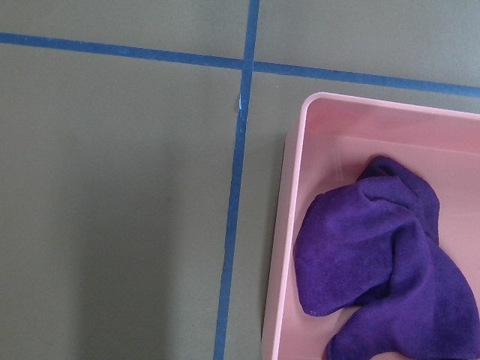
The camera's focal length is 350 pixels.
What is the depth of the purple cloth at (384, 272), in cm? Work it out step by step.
Actual span ≈ 14.5 cm
Edge pixels: (300, 304), (443, 251)
Span in pixels = √((443 - 300)² + (304 - 251)²) = 153 px
Distance from the camera = focal length × actual span / span in pixels = 350 × 14.5 / 153 = 33.2 cm
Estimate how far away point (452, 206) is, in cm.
35.0
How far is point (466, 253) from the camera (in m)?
0.349
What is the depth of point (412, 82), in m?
0.350
